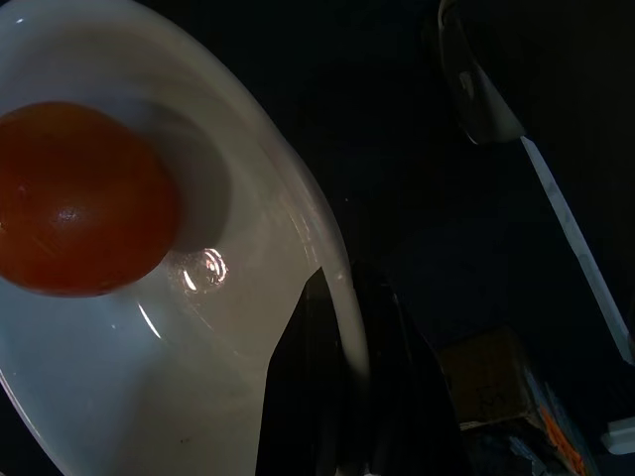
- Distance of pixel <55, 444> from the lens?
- 145 mm
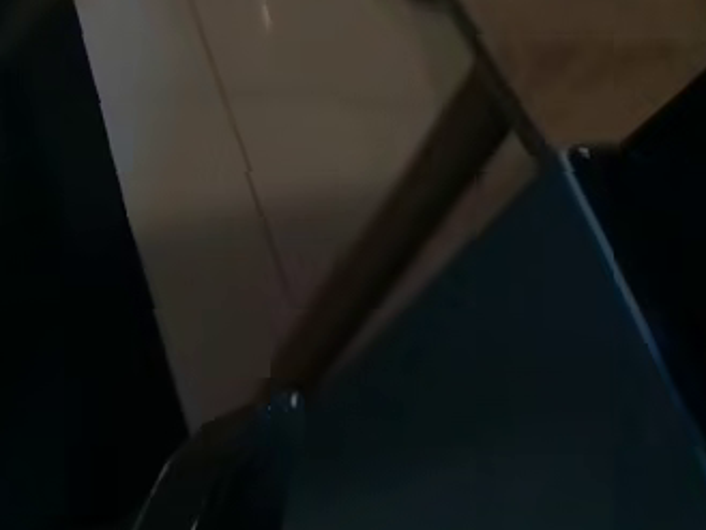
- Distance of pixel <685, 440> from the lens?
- 168 mm
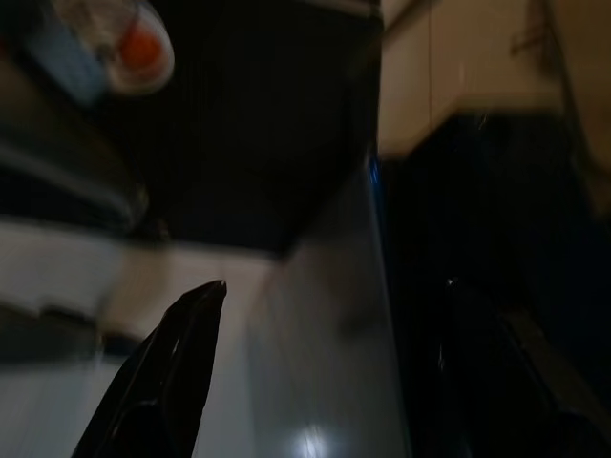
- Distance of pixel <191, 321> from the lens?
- 85 mm
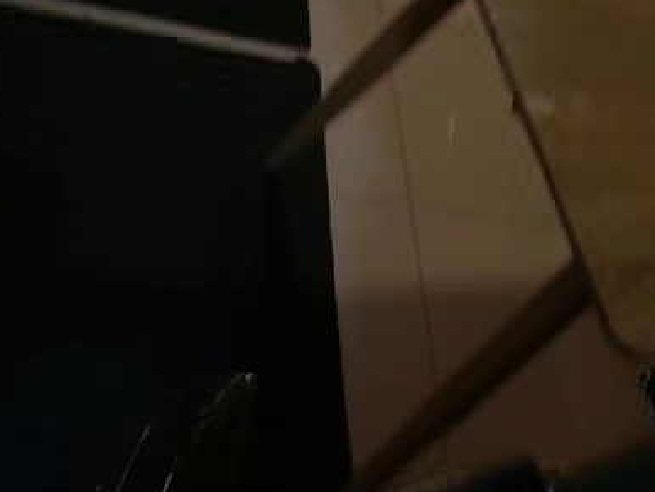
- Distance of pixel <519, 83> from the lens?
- 563 mm
